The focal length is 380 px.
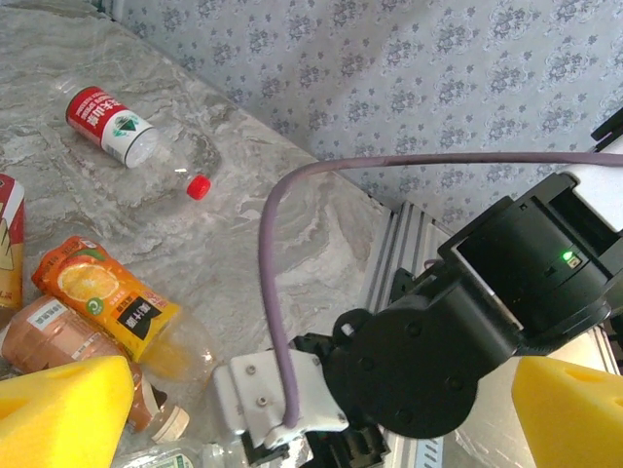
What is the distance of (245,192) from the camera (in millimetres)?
595

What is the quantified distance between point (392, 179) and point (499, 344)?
68.1cm

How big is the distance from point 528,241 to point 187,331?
0.299m

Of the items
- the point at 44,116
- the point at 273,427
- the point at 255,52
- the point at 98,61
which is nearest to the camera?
the point at 273,427

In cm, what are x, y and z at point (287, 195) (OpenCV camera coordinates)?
(-4.8, -6.5, 63.9)

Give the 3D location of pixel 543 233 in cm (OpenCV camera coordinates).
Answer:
(12.8, -0.1, 21.3)

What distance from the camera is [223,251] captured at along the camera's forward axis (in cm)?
50.7

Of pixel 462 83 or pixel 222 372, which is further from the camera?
pixel 462 83

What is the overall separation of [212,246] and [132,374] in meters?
0.207

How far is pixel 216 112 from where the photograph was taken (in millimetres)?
683

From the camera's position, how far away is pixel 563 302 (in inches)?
8.05

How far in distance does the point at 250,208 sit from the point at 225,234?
7.2 cm

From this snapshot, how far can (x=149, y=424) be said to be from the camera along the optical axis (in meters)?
0.322

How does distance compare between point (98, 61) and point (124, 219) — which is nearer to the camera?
point (124, 219)

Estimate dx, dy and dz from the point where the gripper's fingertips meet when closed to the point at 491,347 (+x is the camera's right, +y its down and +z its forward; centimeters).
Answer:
(6.9, 1.1, 6.0)

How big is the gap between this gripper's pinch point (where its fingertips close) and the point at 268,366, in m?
0.135

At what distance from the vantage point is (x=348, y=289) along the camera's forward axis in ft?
1.896

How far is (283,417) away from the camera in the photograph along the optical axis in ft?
0.645

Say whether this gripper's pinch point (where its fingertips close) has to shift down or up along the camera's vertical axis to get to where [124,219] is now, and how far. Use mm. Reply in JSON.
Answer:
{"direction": "up", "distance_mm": 53}

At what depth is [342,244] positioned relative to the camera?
2.081ft

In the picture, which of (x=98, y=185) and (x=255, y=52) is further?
(x=255, y=52)

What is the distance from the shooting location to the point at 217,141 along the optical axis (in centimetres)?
63.7

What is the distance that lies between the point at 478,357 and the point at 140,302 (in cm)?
30.1

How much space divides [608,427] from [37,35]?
2.554 feet

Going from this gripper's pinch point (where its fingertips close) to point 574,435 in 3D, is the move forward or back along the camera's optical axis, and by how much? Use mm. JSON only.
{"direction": "back", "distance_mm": 21}

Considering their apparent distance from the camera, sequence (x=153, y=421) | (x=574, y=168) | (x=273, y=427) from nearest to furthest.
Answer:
(x=273, y=427) → (x=574, y=168) → (x=153, y=421)

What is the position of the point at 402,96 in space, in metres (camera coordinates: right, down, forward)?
(0.160, -0.256, 0.704)
